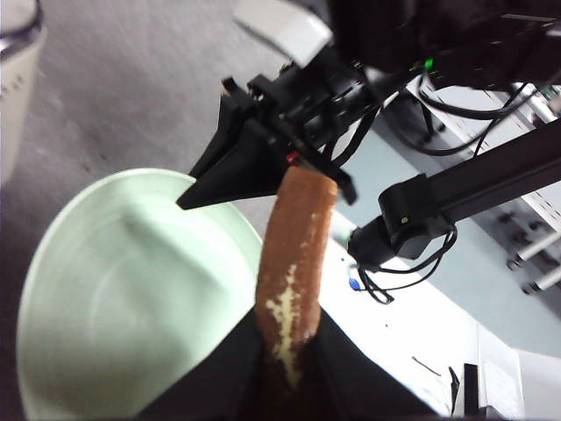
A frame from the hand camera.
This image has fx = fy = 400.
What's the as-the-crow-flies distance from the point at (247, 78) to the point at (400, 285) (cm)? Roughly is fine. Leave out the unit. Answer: 41
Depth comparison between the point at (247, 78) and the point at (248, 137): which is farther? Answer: point at (247, 78)
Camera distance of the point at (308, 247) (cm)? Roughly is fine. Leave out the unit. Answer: 9
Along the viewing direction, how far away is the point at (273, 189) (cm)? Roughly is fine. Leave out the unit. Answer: 28
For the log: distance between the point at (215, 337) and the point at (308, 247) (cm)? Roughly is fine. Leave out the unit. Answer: 20
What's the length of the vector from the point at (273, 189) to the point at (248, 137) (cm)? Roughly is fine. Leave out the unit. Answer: 4
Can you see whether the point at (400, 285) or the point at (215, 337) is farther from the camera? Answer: point at (400, 285)
